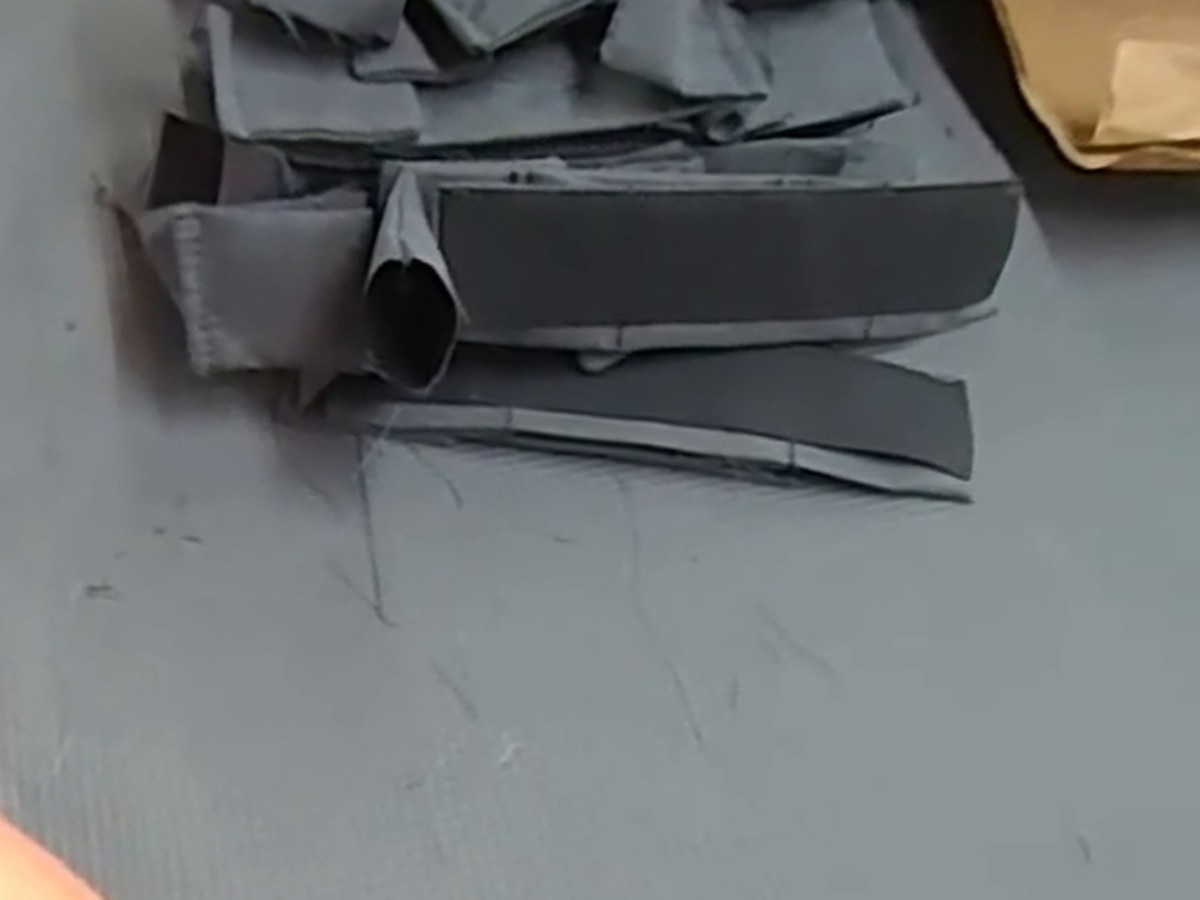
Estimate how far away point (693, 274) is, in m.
0.358
